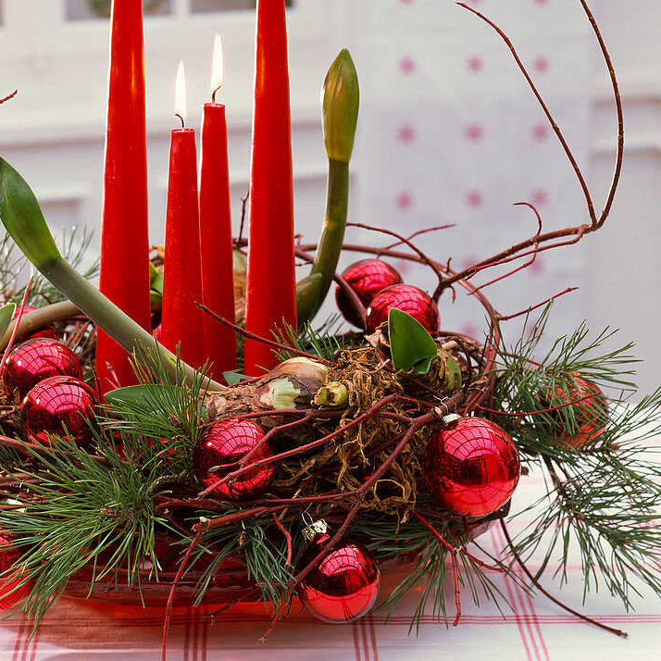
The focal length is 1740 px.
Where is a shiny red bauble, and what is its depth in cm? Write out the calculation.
Pixel: (471, 467)
Edge pixels: (444, 426), (499, 507)
Size in the image = √((499 - 444)² + (507 - 426)²) = 98 px
True size ≈ 5.7 cm
Distance from the camera = focal length · true size / size in the image = 1740 · 5.7 / 98 = 101.2 cm
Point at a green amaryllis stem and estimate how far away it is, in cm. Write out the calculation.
Pixel: (338, 180)
Edge pixels: (307, 321), (348, 52)
Size in the image = √((348 - 307)² + (321 - 52)²) = 272 px
True size ≈ 17.5 cm
Distance from the camera = focal length · true size / size in the image = 1740 · 17.5 / 272 = 111.9 cm
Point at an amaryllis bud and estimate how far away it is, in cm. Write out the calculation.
Pixel: (341, 107)
Edge pixels: (338, 160), (344, 48)
Size in the image = √((344 - 338)² + (160 - 48)²) = 112 px
True size ≈ 7.1 cm
Distance from the camera = focal length · true size / size in the image = 1740 · 7.1 / 112 = 110.3 cm
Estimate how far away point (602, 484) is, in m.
1.108
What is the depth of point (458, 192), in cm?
278.1
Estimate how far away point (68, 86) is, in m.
2.977
